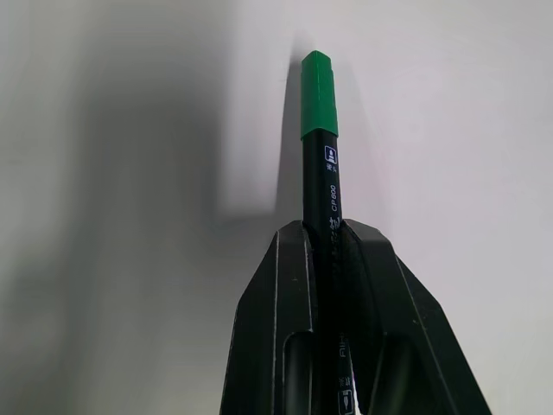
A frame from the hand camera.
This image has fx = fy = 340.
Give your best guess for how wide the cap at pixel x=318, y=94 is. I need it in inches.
0.4 inches

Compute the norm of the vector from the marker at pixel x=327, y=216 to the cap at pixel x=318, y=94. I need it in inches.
1.6 inches

